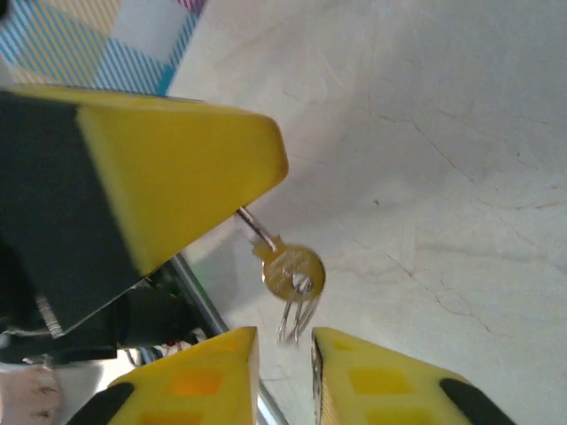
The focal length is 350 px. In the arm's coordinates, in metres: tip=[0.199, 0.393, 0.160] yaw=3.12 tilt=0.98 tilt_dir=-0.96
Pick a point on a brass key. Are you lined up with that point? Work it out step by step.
Brass key: at (294, 272)
Going straight down, the gripper lands at: (454, 325)
Gap right in the image ≈ 0.009 m, ignoring height (the point only appears left of the landing spot because of the viewpoint)
Gap up in the image ≈ 0.018 m
Image right, in the arm's axes = (cos(yaw), sin(yaw)) = (cos(3.12), sin(3.12)) = (-1.000, 0.022)
Image up, in the arm's axes = (-sin(yaw), cos(yaw)) = (-0.022, -1.000)
Move = gap right × image right + gap up × image up = 0.009 × (-1.000, 0.022) + 0.018 × (-0.022, -1.000) = (-0.009, -0.018) m
New position = tip + move = (0.199, 0.393) + (-0.009, -0.018) = (0.190, 0.375) m
Distance to move = √((-0.009)² + (-0.018)²) = 0.02012 m
Lined up (within 0.02 m)? 0.02012 ≥ 0.02, so no
